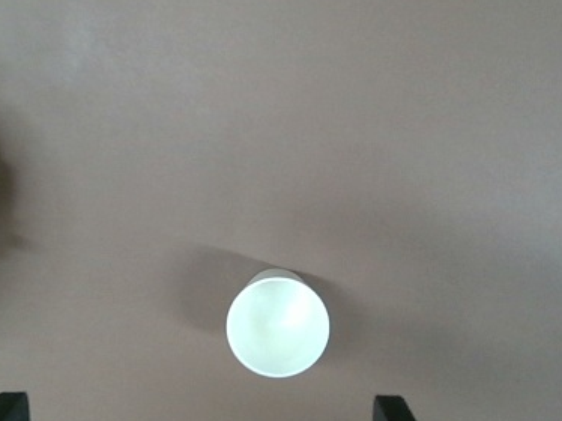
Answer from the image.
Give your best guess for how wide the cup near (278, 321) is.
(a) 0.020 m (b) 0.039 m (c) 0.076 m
c
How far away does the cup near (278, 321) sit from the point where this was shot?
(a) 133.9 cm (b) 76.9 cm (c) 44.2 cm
c
